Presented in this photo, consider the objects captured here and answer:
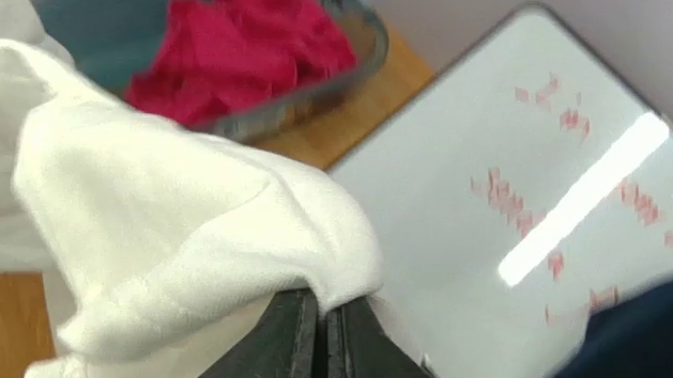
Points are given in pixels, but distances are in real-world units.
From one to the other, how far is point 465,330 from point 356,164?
0.621 ft

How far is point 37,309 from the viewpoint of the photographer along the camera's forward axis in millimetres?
591

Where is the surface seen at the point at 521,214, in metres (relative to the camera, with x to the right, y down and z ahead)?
(0.162, 0.022, 0.605)

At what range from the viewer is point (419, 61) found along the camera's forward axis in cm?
86.8

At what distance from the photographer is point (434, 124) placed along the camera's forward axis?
0.655m

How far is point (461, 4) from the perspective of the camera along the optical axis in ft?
2.669

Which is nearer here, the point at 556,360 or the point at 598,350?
the point at 598,350

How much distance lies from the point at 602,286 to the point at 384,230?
19.6cm

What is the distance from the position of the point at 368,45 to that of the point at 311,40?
6.9 cm

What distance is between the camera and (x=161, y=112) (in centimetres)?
70.2

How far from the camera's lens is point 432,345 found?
601 millimetres

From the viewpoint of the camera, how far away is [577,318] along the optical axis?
1.861 ft

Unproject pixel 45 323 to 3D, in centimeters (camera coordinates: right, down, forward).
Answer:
(-25.0, 11.6, 58.4)

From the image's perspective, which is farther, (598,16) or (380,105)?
(380,105)

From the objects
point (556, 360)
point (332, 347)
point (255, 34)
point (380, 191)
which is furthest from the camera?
point (255, 34)

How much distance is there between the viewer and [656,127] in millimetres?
586

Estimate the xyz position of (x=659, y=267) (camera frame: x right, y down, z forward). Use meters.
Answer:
(0.262, 0.064, 0.556)

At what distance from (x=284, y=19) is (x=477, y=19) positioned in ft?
0.731

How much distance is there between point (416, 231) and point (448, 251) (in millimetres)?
36

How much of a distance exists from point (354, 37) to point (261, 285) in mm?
686

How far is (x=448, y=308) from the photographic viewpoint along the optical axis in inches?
23.83

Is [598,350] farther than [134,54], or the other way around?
[134,54]

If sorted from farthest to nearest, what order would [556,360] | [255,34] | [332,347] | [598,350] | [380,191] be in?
[255,34]
[380,191]
[556,360]
[598,350]
[332,347]
